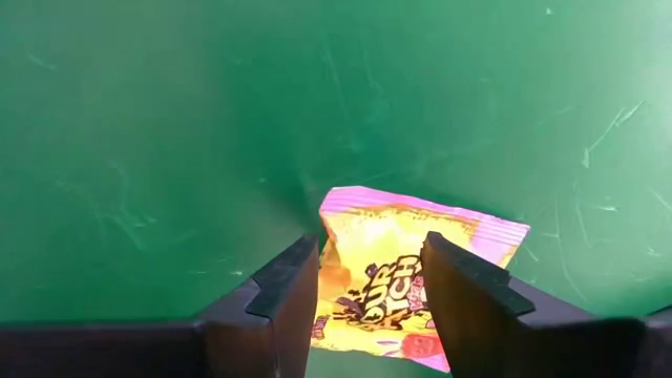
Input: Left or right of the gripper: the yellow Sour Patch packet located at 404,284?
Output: right
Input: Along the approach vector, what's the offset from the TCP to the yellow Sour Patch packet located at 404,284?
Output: 9 millimetres
